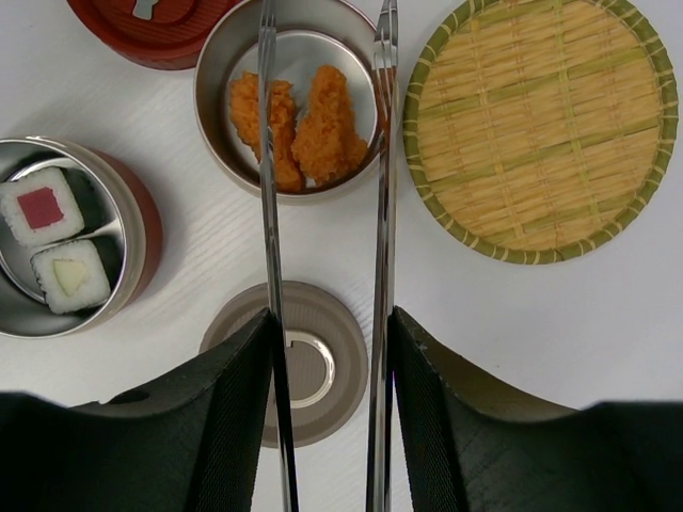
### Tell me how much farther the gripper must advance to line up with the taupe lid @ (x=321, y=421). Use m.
Still 0.020 meters.

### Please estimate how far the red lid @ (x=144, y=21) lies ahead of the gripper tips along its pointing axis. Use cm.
About 18.8 centimeters.

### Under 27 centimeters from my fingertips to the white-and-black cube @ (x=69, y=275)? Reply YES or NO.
YES

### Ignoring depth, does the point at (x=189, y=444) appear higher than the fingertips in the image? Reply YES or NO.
NO.

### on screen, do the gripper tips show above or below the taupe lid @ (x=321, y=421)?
In the image, the gripper tips are above the taupe lid @ (x=321, y=421).

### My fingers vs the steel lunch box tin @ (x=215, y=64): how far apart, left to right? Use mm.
Maybe 65 millimeters to the left.

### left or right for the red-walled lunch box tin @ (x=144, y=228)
My answer: left.

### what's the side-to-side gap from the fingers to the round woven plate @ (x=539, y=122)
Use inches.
Just about 5.3 inches to the right.

